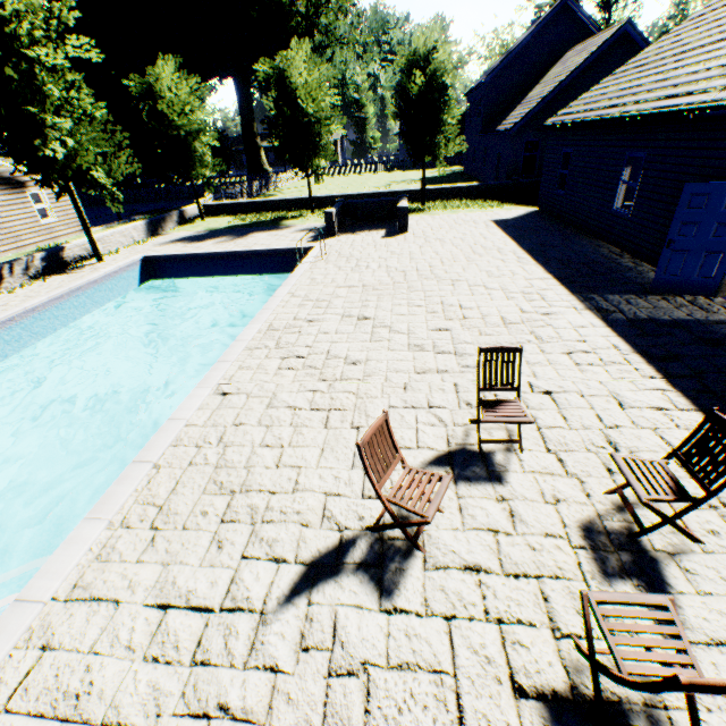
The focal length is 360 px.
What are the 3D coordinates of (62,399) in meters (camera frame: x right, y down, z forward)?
(-8.14, 1.00, 9.85)

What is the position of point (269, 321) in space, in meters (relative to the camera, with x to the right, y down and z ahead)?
(-2.16, -0.95, 8.36)

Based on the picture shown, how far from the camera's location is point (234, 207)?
78.1 ft

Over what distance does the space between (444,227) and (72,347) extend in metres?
14.7

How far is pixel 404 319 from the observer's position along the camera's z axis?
25.9 ft

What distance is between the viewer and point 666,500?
311 centimetres

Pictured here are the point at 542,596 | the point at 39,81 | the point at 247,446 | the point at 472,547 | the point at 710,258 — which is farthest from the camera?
the point at 39,81

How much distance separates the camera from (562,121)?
47.0 feet

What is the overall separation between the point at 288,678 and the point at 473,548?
184 cm

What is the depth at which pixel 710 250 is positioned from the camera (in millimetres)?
7301

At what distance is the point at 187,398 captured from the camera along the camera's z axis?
229 inches

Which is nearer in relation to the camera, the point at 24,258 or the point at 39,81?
the point at 39,81

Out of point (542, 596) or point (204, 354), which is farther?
point (204, 354)

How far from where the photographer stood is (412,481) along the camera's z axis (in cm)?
375

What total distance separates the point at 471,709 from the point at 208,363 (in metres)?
10.8

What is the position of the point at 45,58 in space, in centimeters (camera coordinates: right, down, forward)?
(-1000, -961, 1145)

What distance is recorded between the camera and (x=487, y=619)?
290 centimetres

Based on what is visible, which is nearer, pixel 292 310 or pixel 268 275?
pixel 292 310

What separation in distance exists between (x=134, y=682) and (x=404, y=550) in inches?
90.9

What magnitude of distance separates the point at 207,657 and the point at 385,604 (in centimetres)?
144

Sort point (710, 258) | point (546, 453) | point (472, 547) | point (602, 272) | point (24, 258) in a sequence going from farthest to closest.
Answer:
1. point (24, 258)
2. point (602, 272)
3. point (710, 258)
4. point (546, 453)
5. point (472, 547)

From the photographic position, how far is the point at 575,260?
1050 centimetres

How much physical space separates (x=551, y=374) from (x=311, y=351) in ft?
13.7
